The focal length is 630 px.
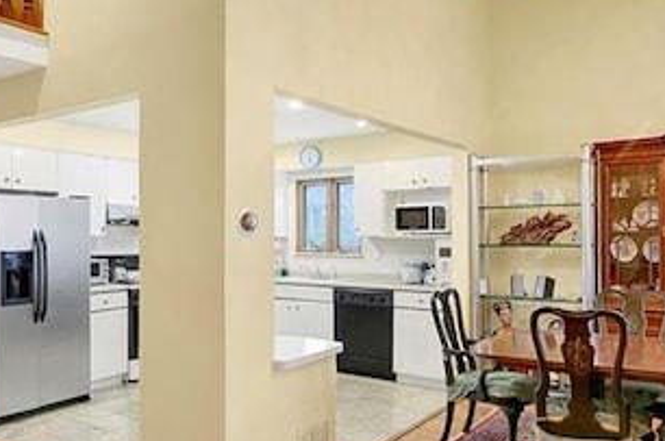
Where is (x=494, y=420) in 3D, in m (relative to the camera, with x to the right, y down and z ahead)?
(1.16, 1.50, 5.01)

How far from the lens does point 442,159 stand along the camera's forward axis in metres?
6.49

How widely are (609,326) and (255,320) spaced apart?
3.19 metres

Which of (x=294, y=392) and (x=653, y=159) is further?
(x=653, y=159)

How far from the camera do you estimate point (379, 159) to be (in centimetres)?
705

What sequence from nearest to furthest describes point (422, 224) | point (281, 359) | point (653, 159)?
1. point (281, 359)
2. point (653, 159)
3. point (422, 224)

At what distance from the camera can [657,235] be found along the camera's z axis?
5.65m

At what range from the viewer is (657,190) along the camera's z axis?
223 inches

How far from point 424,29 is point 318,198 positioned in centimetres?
311

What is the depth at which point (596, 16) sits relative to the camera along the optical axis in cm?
595

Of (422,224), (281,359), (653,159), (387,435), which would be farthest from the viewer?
(422,224)

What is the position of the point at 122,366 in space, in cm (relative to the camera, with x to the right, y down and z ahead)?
(-199, 138, 567)

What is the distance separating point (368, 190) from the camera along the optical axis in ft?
22.6

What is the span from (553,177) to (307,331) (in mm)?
2811

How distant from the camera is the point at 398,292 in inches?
248

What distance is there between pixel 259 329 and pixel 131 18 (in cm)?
175

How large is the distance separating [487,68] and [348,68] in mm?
2832

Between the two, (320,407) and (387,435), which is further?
(387,435)

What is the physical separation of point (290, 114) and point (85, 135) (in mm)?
2003

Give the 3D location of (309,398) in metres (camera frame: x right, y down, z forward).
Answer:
(-0.15, 0.99, 3.52)

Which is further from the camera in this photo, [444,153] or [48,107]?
[444,153]

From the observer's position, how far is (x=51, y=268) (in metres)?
4.74

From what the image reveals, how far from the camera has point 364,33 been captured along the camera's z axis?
4.10 metres
